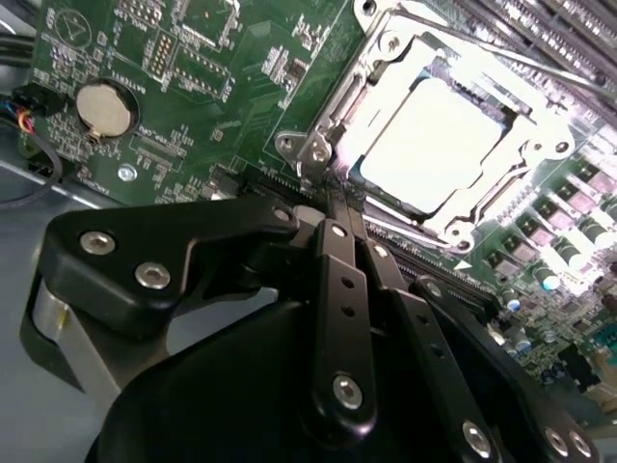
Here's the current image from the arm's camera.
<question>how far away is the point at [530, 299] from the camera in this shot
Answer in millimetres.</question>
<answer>Somewhere near 194 mm.</answer>
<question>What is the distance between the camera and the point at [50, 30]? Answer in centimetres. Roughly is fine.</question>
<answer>It's about 13 cm away.</answer>
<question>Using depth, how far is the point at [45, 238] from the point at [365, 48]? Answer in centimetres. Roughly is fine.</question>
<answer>Around 11 cm.</answer>
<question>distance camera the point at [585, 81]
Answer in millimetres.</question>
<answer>Around 136 mm.</answer>
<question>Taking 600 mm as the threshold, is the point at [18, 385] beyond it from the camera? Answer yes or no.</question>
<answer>no</answer>
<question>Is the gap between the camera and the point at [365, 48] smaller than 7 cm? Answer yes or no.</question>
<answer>no</answer>
